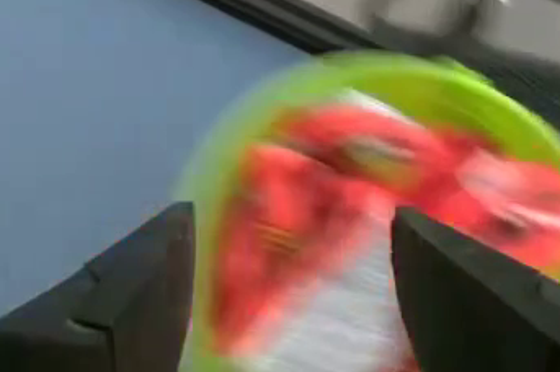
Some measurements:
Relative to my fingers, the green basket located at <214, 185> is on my left.
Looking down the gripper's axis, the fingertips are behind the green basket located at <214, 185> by 4.9 centimetres.
